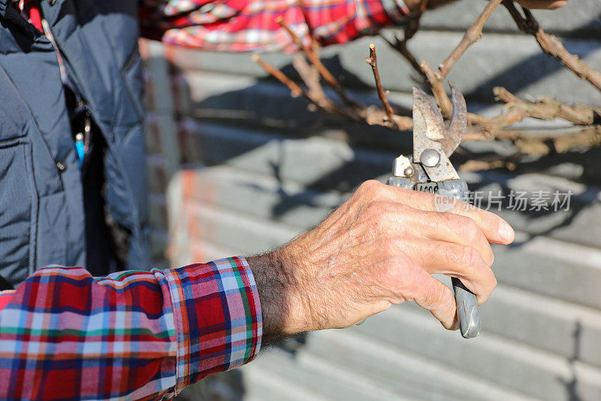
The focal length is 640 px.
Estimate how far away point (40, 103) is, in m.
0.592
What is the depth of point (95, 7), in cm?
65.6
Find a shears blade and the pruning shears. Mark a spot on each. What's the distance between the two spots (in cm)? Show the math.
Shears blade: pixel (455, 122), depth ≈ 50.9 cm
Pruning shears: pixel (439, 178), depth ≈ 50.2 cm
Difference across the image ≈ 4.8 cm
Depth difference = 50.9 - 50.2 = 0.7 cm
Straight-line distance = √(difference across the image² + depth difference²) = √(4.8² + 0.7²) = 4.9 cm
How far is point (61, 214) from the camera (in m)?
0.627
